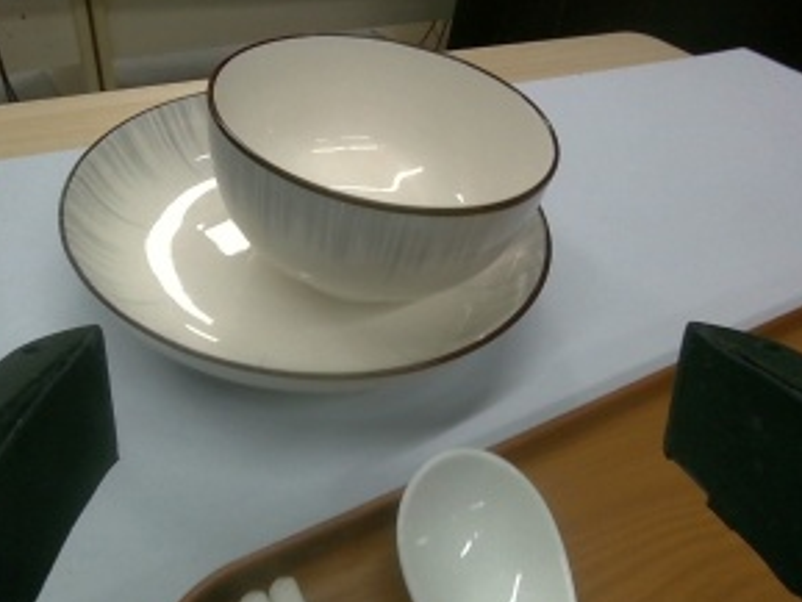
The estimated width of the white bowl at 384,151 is 10.2 cm.
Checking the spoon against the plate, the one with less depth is the spoon.
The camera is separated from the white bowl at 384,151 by 24.3 cm.
